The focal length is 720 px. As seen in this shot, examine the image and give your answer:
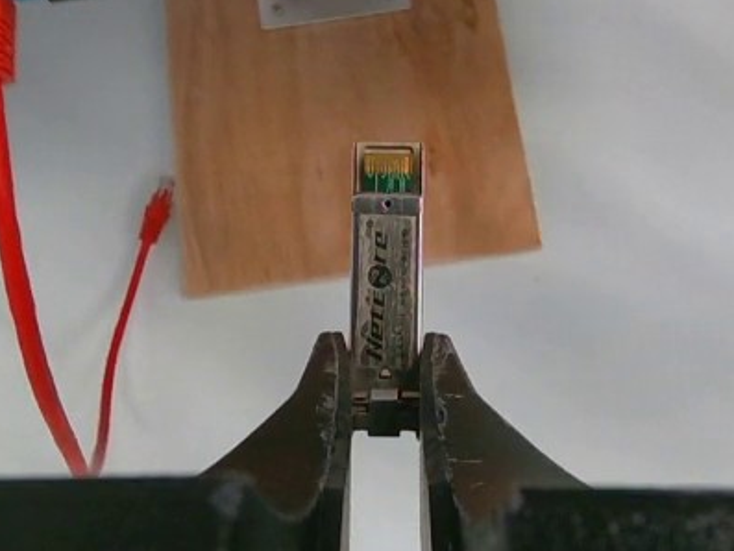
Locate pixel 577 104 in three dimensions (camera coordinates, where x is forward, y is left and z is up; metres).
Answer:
(0.466, -0.138, 0.112)

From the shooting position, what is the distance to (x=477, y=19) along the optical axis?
1.543ft

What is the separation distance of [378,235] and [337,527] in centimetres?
7.2

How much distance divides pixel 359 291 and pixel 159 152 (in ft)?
1.208

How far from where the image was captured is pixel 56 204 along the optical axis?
47.1 centimetres

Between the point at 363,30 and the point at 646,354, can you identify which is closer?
the point at 646,354

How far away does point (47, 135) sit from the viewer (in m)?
0.480

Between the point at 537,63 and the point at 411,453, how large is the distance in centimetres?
26.5

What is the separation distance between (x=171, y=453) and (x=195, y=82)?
0.235 metres

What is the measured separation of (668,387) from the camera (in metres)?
0.431

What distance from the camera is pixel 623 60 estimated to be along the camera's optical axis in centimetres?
47.1

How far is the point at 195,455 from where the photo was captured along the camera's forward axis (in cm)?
43.8

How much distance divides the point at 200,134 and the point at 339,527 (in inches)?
16.34

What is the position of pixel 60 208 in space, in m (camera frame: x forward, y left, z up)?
(0.471, 0.197, 0.043)

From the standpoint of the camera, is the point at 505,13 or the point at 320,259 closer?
the point at 320,259

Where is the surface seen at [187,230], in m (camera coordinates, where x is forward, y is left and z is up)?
(0.454, 0.111, 0.028)

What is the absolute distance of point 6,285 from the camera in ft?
0.612

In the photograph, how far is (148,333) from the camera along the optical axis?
45.3cm

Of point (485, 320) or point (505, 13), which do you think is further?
point (505, 13)

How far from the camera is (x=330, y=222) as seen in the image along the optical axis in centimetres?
45.1

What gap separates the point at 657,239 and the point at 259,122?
264 mm
